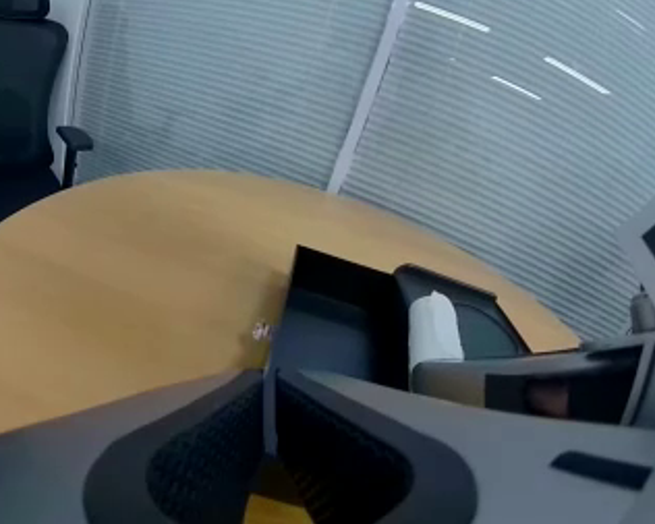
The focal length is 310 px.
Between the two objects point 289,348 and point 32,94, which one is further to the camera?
point 32,94

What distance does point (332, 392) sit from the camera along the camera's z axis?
9.3 cm

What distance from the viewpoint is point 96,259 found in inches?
10.23

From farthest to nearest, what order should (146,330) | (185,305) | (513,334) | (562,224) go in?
(562,224) > (513,334) > (185,305) > (146,330)

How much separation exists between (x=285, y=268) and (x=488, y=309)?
24.5 cm

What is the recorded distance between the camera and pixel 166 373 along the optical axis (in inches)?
8.09

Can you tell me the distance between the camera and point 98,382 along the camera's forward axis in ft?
0.565

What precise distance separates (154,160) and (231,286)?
835 mm

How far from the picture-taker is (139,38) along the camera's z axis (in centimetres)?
73.8

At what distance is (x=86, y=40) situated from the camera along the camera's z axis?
2.484 feet

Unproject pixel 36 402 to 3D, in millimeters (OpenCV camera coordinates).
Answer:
(-173, 95, 137)

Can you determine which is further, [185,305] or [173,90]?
[173,90]

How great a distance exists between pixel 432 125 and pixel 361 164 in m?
0.206

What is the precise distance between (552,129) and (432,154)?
323 mm

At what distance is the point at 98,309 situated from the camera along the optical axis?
0.218m

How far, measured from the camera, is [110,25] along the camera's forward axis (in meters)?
0.727

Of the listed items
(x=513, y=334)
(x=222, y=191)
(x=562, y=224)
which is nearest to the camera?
(x=513, y=334)

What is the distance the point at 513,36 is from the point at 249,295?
84.8 cm

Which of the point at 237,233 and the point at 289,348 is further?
the point at 237,233

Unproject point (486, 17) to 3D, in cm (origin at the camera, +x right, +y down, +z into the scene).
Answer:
(41.4, -57.5, 60.9)

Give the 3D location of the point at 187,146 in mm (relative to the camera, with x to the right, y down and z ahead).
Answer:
(-432, -363, 867)

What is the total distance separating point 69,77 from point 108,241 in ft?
3.616

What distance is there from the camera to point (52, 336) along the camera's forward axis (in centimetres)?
17.6
